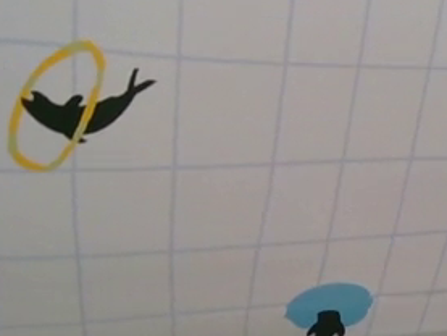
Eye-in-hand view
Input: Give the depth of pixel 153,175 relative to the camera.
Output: About 52.1 cm
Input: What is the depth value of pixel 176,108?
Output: About 49.8 cm
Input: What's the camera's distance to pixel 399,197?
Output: About 56.9 cm
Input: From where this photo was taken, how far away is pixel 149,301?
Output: About 57.8 cm
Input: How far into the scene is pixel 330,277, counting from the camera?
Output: About 59.9 cm
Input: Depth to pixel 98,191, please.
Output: About 52.0 cm
